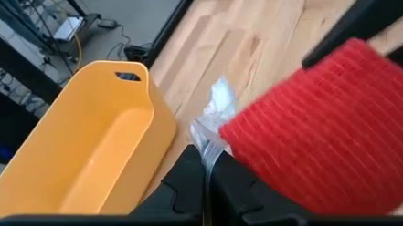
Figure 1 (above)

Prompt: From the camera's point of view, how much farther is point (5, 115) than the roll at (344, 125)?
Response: 82.5 inches

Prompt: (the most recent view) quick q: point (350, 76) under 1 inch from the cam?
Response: no

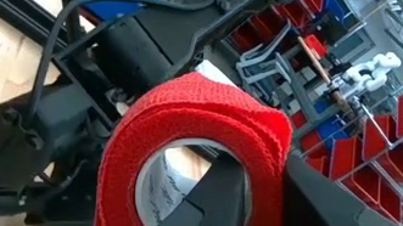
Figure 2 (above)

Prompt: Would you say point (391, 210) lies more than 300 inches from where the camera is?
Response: no

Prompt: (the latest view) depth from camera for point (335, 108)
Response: 139.9 inches

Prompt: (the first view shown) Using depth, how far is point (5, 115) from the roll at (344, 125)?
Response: 103.3 inches

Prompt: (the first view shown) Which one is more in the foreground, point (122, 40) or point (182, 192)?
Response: point (182, 192)

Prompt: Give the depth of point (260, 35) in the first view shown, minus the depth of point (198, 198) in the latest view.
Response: 17.8 inches

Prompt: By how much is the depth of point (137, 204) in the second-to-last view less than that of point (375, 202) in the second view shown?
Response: 115.3 inches

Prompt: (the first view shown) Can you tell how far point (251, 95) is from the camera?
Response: 18.2 inches

